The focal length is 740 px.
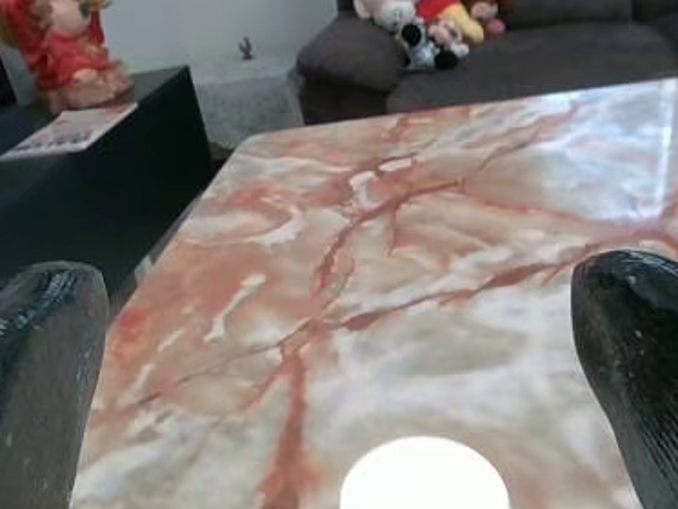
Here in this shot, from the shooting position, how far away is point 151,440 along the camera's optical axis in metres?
0.350

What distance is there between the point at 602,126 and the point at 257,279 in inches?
12.16

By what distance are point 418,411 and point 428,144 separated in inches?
13.11

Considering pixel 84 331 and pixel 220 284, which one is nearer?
pixel 84 331

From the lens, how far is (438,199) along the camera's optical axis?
524mm

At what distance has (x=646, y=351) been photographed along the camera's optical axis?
0.085 m

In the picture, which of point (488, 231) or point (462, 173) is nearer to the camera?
point (488, 231)

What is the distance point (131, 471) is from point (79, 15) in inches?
56.43

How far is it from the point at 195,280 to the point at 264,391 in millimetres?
139

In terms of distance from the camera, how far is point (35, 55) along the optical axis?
150.5 cm

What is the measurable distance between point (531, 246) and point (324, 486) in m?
0.209

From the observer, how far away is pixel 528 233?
0.459 m

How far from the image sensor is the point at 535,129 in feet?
1.990

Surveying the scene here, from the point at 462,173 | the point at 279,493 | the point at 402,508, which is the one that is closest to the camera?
the point at 402,508

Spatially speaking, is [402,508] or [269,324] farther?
[269,324]

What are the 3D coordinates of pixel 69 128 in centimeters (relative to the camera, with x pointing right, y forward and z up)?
(-53.5, 141.6, 25.2)

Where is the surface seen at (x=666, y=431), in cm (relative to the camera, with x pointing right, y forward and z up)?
(3.5, 8.2, -1.9)

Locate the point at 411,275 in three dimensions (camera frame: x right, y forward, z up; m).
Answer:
(0.043, 0.440, -0.012)

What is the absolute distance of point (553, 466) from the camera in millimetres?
295

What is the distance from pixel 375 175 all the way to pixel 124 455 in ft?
1.033

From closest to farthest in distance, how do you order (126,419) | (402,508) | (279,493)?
(402,508)
(279,493)
(126,419)

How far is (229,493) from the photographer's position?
1.026 feet

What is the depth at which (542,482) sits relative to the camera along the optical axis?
0.289 meters
